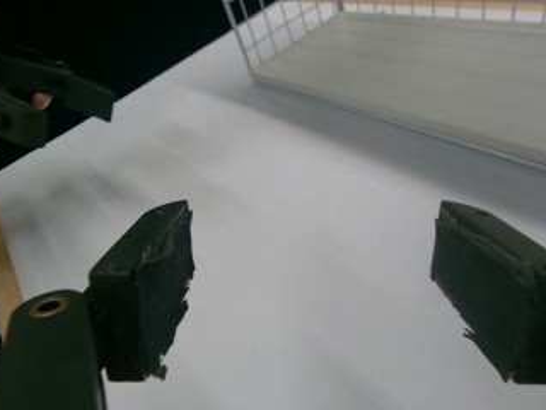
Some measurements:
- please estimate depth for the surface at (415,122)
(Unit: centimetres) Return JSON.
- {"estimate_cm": 28.1}
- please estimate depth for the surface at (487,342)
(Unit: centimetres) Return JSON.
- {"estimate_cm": 7.7}
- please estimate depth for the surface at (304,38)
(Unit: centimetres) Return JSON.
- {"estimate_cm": 44.1}
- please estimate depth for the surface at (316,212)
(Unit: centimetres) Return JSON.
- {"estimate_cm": 25.8}
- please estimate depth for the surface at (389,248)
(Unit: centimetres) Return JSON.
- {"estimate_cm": 22.0}
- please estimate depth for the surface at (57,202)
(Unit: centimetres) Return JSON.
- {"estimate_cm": 37.0}
